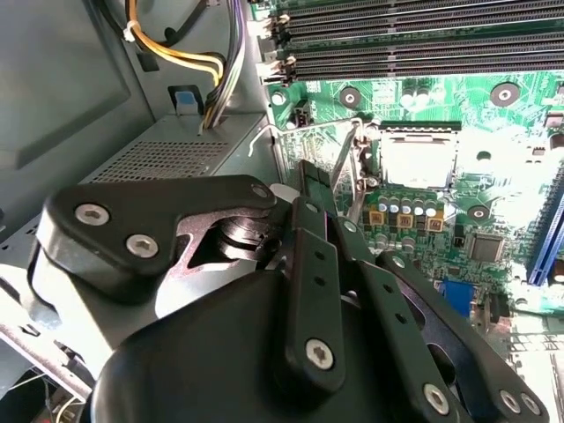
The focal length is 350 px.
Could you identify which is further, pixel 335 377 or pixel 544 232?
pixel 544 232

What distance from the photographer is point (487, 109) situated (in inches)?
6.82

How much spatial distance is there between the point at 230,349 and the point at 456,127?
17.1 centimetres

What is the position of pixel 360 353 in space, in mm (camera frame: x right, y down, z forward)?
(18, 33, 80)

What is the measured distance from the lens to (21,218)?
7.55 inches

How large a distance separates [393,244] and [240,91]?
152mm

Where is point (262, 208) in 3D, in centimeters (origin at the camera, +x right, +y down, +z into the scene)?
(-0.6, 0.0, 11.1)

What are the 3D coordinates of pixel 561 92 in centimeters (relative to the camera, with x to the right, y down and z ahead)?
(12.8, -5.3, 15.7)

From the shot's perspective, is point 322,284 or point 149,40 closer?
point 322,284

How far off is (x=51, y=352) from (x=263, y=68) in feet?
0.646

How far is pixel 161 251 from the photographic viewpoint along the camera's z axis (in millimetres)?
78

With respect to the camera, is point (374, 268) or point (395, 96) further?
point (395, 96)

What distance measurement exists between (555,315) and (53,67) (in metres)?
0.361

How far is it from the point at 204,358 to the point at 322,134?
177 millimetres

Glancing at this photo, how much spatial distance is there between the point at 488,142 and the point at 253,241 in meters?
0.143

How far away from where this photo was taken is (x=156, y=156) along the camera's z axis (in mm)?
214

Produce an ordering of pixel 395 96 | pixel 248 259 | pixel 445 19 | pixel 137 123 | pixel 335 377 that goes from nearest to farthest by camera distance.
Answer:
pixel 335 377
pixel 248 259
pixel 445 19
pixel 395 96
pixel 137 123

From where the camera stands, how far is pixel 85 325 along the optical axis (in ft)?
0.229

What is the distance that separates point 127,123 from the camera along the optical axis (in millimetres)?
252

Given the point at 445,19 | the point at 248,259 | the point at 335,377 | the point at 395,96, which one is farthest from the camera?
the point at 395,96

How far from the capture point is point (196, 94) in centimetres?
24.4

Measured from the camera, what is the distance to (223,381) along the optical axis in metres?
0.060

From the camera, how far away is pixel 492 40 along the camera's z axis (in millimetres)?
149
